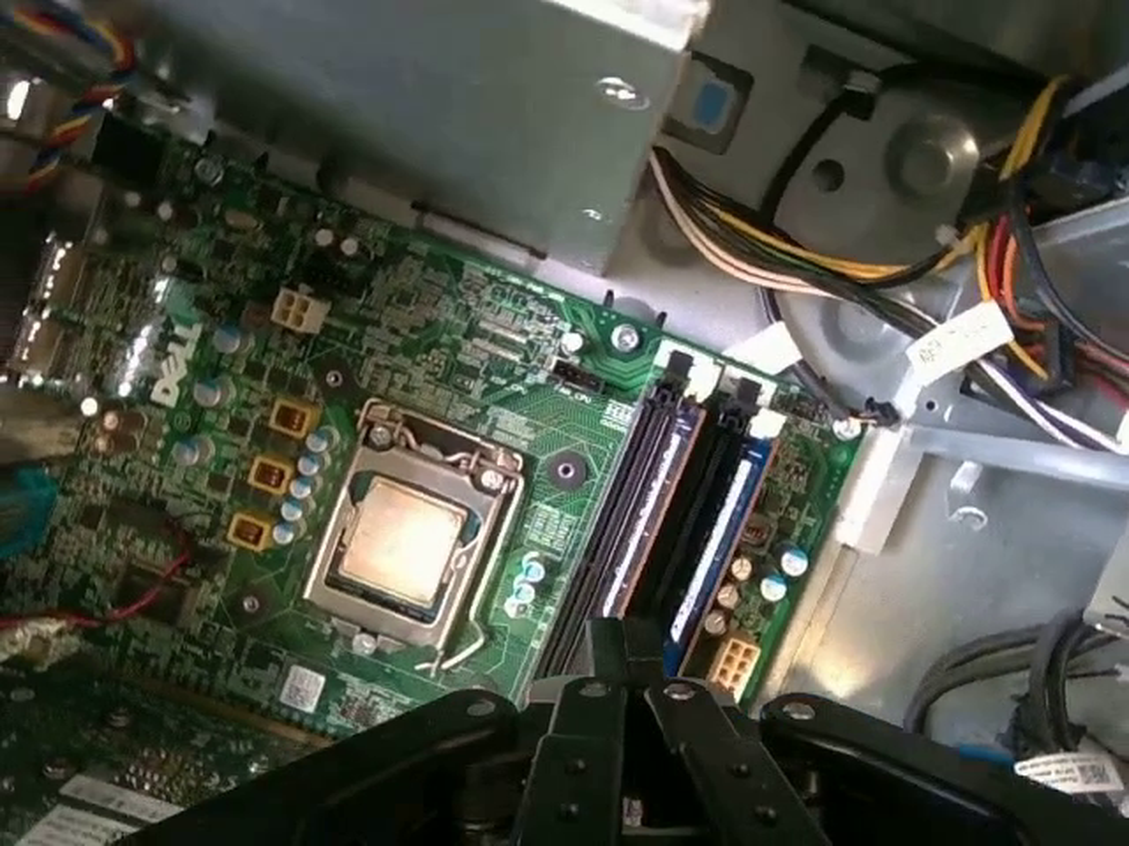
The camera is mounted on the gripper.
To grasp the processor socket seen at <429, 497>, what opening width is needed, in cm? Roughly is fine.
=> It's about 5 cm across.
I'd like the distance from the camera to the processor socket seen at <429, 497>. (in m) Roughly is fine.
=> Depth: 0.21 m.
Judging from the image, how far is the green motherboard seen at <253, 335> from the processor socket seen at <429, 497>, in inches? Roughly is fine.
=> Straight line: 3 in.
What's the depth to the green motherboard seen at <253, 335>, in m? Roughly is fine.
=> Around 0.21 m.
